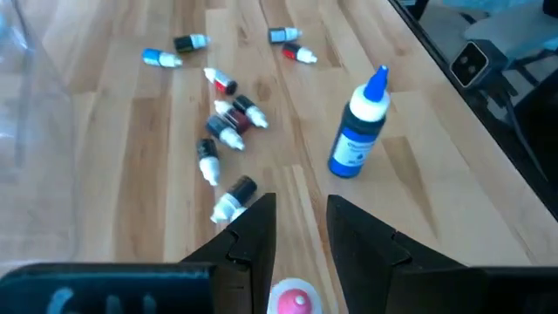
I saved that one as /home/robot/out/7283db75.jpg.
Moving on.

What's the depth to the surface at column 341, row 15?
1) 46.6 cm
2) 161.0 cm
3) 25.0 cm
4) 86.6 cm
1)

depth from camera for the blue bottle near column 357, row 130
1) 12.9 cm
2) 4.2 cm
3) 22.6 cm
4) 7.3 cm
3)

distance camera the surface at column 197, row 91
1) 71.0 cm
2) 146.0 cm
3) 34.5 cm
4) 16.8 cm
3)

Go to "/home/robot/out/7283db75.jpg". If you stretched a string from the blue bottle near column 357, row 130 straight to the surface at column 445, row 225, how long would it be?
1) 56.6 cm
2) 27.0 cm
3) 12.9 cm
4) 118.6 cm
3)

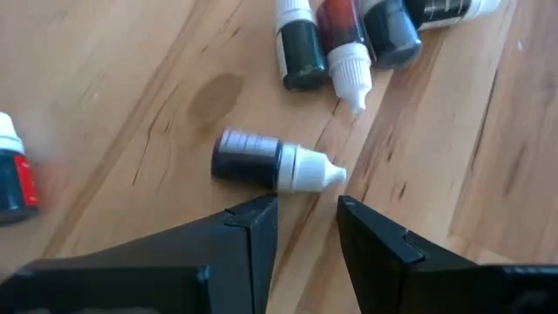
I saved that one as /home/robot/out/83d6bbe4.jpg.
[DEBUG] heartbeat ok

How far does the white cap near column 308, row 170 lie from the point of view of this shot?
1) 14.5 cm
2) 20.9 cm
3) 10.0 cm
3)

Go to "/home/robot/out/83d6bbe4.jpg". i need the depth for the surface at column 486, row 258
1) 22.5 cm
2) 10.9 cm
2)

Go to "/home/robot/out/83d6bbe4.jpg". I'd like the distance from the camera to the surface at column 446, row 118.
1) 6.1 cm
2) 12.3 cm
2)

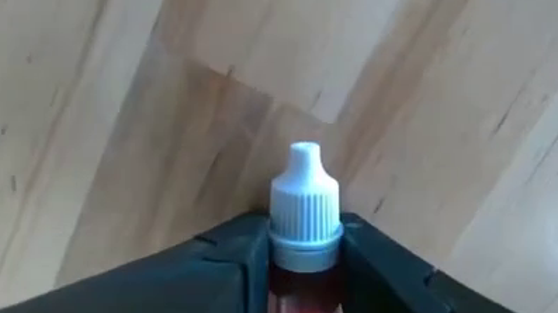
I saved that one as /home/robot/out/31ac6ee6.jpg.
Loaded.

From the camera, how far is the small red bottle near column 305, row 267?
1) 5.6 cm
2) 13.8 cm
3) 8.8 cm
3)

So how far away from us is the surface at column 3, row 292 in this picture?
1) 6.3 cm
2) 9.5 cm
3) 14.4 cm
2)

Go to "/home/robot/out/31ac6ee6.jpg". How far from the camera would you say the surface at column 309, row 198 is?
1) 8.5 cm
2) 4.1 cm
1)

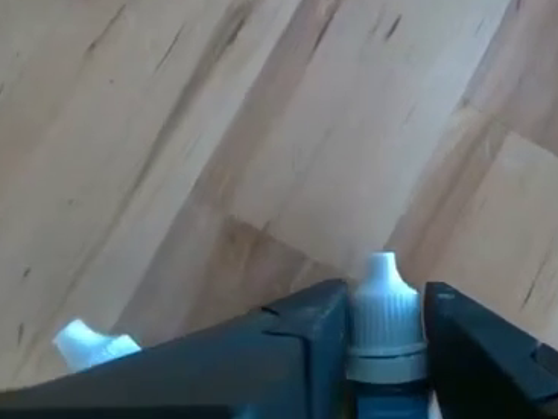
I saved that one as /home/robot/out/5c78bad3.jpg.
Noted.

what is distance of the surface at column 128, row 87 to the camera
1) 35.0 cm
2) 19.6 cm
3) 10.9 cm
3)

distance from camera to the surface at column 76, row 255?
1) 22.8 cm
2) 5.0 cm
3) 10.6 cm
3)

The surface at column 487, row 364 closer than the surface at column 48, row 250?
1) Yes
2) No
1)

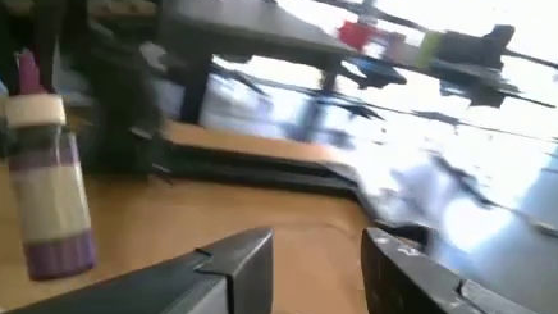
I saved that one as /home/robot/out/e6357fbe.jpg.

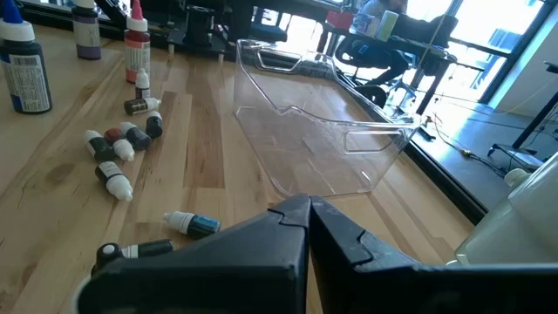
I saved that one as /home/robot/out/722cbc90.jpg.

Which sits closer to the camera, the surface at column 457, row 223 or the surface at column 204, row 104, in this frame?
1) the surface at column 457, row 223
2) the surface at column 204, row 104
1)

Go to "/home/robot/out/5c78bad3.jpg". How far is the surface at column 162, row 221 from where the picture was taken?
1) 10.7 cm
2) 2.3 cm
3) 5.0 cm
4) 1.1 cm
1)

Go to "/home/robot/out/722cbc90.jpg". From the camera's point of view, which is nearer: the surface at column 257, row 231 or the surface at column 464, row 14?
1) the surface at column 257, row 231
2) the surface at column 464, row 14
1)

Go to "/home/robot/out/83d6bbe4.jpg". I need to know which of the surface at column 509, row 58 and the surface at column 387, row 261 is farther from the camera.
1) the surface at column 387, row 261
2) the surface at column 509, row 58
2)

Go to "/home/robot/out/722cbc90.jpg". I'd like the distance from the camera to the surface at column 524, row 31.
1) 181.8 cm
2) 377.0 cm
2)

